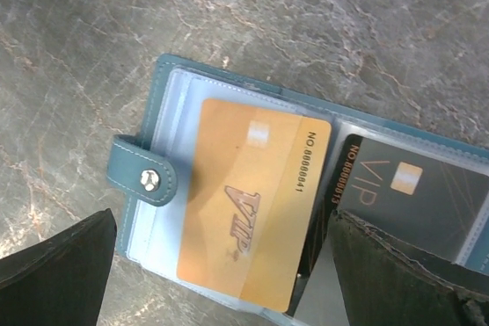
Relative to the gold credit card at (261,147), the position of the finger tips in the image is lower.
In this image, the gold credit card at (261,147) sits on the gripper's right.
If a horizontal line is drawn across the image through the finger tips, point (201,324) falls below it.
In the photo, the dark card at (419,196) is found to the right of the gripper.
